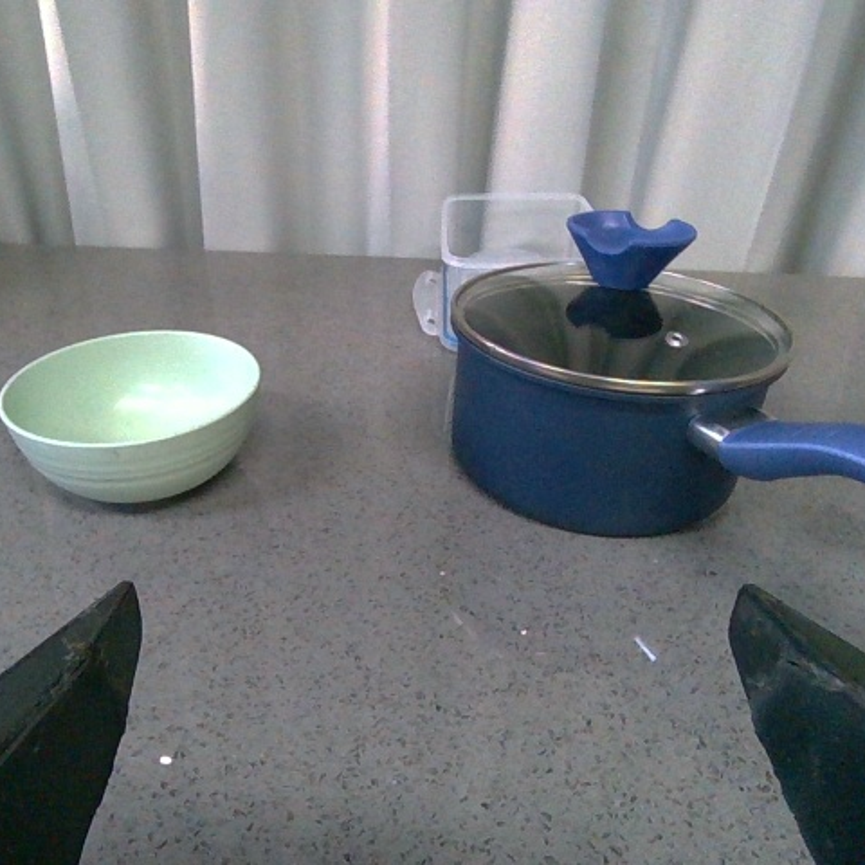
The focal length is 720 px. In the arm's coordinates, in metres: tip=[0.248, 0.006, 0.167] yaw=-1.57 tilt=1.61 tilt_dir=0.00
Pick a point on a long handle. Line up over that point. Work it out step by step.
Long handle: at (831, 460)
Spot straight below the gripper: below the image
Offset right in the image ≈ 0.161 m
Offset up in the image ≈ 0.148 m
Image right, in the arm's axes = (cos(yaw), sin(yaw)) = (cos(-1.57), sin(-1.57)) = (0.001, -1.000)
Image up, in the arm's axes = (-sin(yaw), cos(yaw)) = (1.000, 0.001)
Move = offset right × image right + offset up × image up = 0.161 × (0.001, -1.000) + 0.148 × (1.000, 0.001) = (0.148, -0.161) m
New position = tip + move = (0.248, 0.006) + (0.148, -0.161) = (0.396, -0.155) m
Distance to move = √(0.148² + (-0.161)²) = 0.219 m
Lined up before the move (within 0.02 m)? 0.219 ≥ 0.02, so no
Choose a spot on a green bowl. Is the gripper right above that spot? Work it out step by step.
Green bowl: at (130, 411)
Spot straight below the gripper: below the image
Offset right in the image ≈ -0.153 m
Offset up in the image ≈ 0.318 m
Image right, in the arm's axes = (cos(yaw), sin(yaw)) = (cos(-1.57), sin(-1.57)) = (0.001, -1.000)
Image up, in the arm's axes = (-sin(yaw), cos(yaw)) = (1.000, 0.001)
Move = offset right × image right + offset up × image up = -0.153 × (0.001, -1.000) + 0.318 × (1.000, 0.001) = (0.318, 0.153) m
New position = tip + move = (0.248, 0.006) + (0.318, 0.153) = (0.566, 0.159) m
Distance to move = √(0.318² + 0.153²) = 0.353 m
Lined up (within 0.02 m)? 0.353 ≥ 0.02, so no
